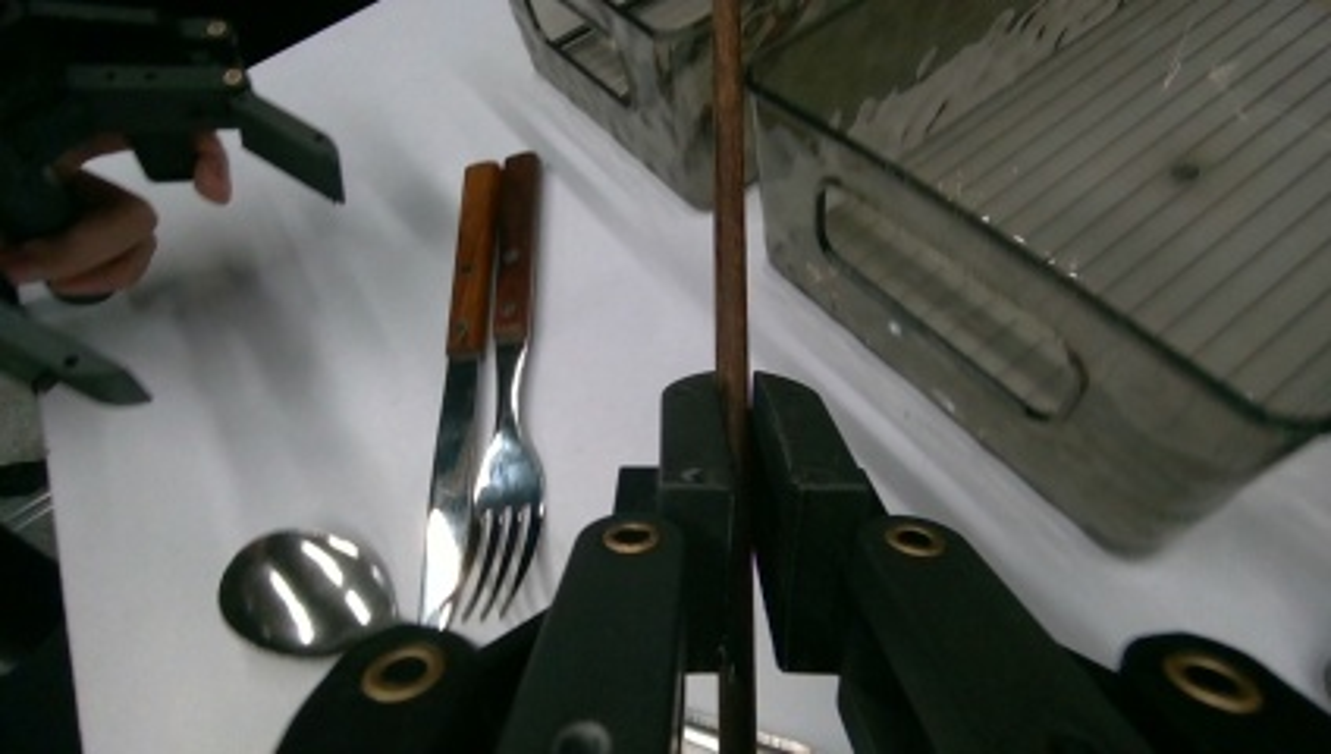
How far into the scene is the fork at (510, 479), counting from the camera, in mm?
221 millimetres.

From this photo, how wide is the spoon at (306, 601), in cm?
4.8 centimetres.

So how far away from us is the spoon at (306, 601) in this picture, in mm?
200 millimetres.

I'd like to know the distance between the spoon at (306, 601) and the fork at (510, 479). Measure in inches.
2.7 inches.

